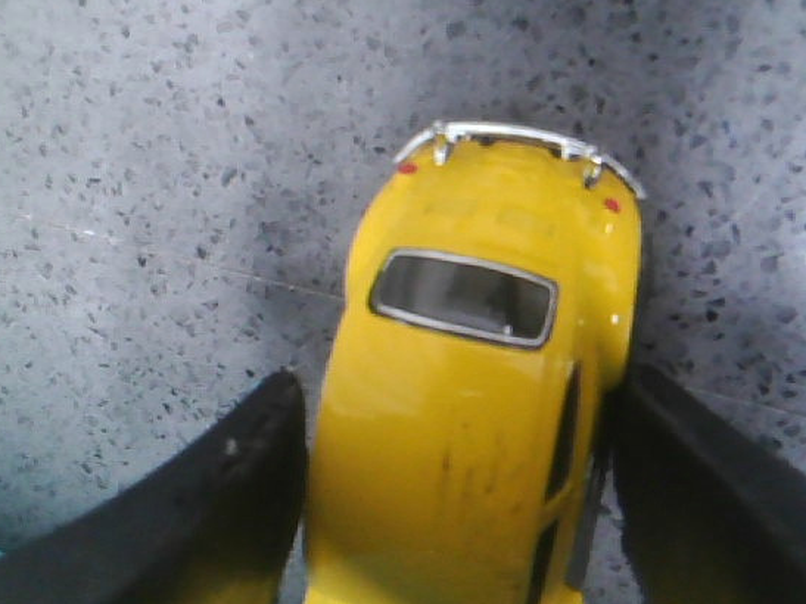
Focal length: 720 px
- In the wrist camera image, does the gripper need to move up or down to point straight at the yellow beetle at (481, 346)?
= up
